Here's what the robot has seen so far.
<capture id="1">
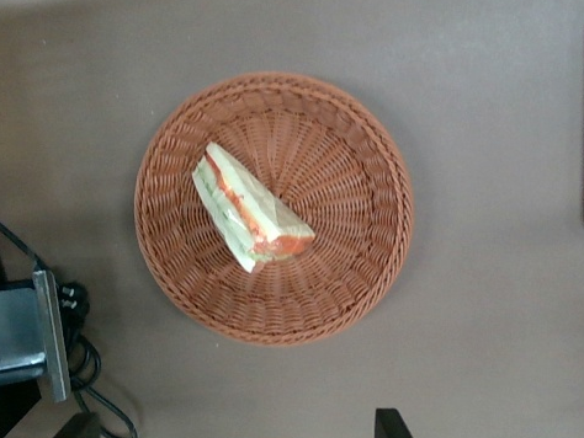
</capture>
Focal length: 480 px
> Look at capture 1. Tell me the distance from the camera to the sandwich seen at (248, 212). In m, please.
0.451
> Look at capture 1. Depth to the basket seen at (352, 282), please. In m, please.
0.541
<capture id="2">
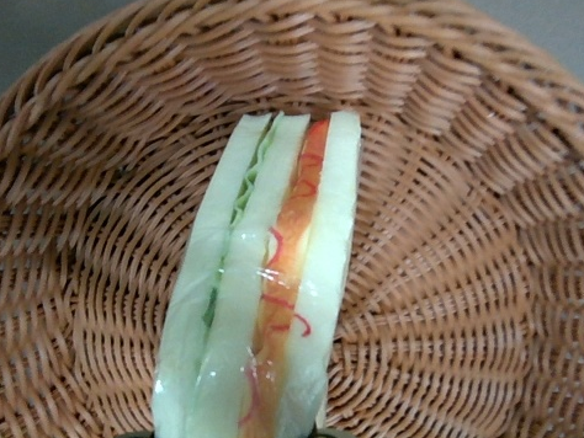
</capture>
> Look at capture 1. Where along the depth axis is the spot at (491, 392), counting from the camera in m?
0.595
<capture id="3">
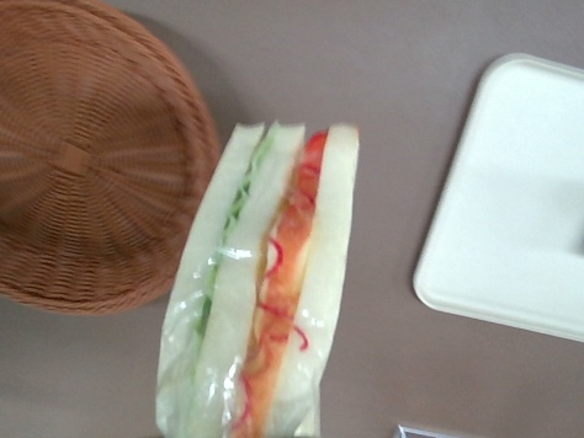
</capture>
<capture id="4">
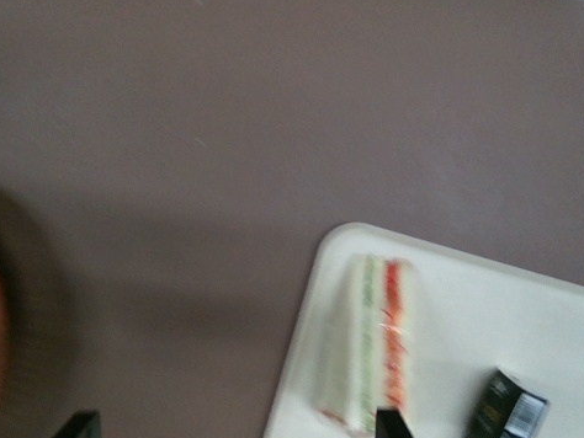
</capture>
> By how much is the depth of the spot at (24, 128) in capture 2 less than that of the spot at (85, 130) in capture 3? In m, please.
0.288
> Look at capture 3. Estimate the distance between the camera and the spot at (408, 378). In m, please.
0.550
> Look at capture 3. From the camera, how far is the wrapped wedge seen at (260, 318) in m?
0.120
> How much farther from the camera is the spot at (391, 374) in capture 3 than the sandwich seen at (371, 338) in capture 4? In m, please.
0.195
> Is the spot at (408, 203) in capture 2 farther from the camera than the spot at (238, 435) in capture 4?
no
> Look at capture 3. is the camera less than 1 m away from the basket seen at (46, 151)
yes
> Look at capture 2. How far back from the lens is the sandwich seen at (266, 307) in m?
0.137
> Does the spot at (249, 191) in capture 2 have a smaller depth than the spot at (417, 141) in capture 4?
yes
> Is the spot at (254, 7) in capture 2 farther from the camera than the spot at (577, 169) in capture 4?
no
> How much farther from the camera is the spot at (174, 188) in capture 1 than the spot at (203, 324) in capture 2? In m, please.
0.402
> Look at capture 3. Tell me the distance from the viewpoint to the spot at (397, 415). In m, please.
0.566
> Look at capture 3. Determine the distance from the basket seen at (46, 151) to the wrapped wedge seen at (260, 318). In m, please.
0.423
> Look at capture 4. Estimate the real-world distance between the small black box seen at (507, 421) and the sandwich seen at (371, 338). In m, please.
0.129
